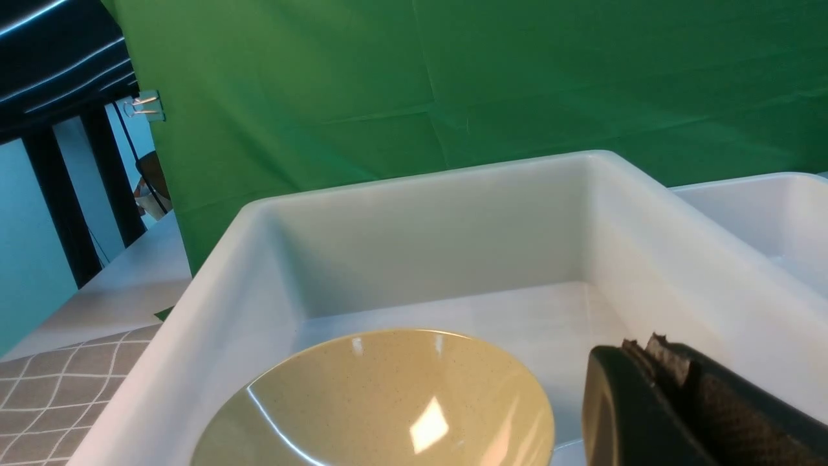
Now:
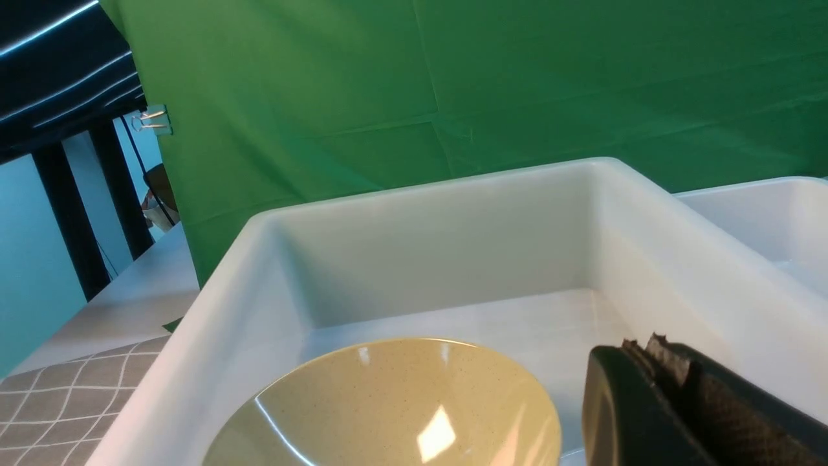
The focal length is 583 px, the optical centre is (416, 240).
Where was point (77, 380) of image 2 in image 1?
[67, 368]
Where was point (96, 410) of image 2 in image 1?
[86, 398]
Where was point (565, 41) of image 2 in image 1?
[563, 32]
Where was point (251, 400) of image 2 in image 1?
[243, 389]
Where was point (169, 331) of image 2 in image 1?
[161, 320]
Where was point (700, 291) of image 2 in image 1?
[694, 285]
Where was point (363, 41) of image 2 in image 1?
[360, 28]
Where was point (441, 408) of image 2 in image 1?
[434, 399]
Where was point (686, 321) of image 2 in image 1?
[680, 315]
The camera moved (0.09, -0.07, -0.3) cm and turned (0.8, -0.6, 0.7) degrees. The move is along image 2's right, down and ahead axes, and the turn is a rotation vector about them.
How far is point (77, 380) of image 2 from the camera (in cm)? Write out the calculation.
In image 1: (67, 368)
Lens distortion: small
Corrected for the turn = (67, 368) rotated by (-0.8, 0.6, -0.7) degrees = (76, 380)
Shift in x = 76 - 77 = -1 px, too small to triangulate
Estimated depth ≈ 67.5 cm
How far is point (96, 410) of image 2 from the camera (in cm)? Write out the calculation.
In image 1: (86, 398)
Lens distortion: small
Corrected for the turn = (86, 398) rotated by (-0.8, 0.6, -0.7) degrees = (95, 410)
Shift in x = 95 - 96 = -1 px, too small to triangulate
Estimated depth ≈ 61.2 cm
